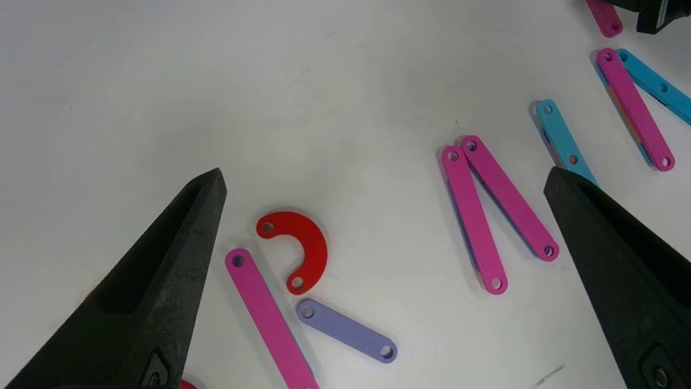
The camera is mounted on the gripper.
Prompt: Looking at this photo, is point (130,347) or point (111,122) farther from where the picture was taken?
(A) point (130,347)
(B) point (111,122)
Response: B

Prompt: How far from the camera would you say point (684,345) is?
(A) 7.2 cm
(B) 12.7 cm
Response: A

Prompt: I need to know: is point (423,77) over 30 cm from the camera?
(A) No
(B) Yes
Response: B

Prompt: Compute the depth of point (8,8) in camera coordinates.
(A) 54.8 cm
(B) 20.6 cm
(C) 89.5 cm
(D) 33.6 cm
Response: D

